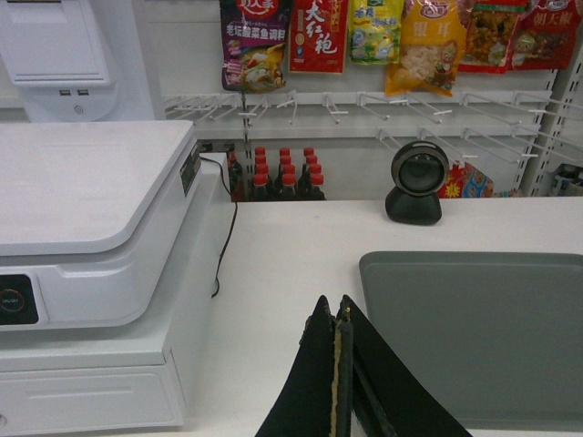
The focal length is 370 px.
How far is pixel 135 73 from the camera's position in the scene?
516mm

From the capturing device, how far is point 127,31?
483 millimetres

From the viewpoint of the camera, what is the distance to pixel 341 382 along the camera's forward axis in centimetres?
7.9

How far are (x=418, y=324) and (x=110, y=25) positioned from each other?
0.533m

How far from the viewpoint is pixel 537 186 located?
47.52 inches

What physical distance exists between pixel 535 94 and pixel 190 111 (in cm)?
97.4

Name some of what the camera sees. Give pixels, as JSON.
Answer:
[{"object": "black cable", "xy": [222, 252]}, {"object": "silver tray", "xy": [484, 329]}, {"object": "white register", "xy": [91, 236]}]

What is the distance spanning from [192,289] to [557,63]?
110.9cm

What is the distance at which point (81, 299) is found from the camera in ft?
0.813

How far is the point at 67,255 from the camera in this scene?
24.1 cm

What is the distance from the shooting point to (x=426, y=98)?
1.033 meters

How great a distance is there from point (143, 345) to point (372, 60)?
0.903 m

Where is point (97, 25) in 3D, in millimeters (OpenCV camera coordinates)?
(-249, -250, 452)

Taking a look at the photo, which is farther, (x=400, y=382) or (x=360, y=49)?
(x=360, y=49)

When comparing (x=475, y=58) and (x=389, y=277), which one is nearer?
(x=389, y=277)

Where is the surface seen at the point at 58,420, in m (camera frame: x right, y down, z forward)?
(-0.194, 0.156, 0.296)

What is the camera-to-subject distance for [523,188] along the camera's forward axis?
1.229 metres

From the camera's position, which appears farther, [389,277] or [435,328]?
[389,277]
